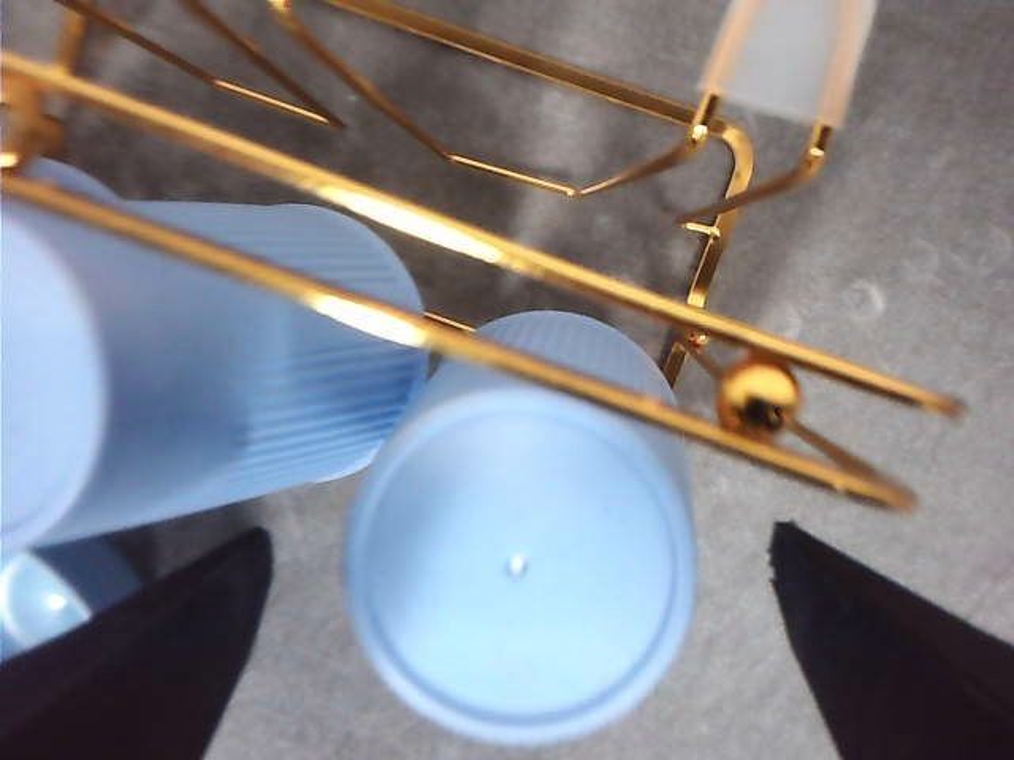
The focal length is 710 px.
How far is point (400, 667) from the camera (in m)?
0.112
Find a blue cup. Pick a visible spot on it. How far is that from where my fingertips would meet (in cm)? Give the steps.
Where the fingertips would meet: pixel (525, 549), depth ≈ 12.3 cm
Blue cup: pixel (518, 561), depth ≈ 10.9 cm
Ahead = object depth − fingertip depth = 10.9 − 12.3 = -1.4 cm
Right of the fingertips ≈ -0.1 cm
Down from the fingertips ≈ -0.2 cm
Distance = √(ahead² + right² + down²) = √((-1.4)² + (-0.1)² + (-0.2)²) = 1.4 cm
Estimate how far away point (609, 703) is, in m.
0.110
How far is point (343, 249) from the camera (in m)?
0.183
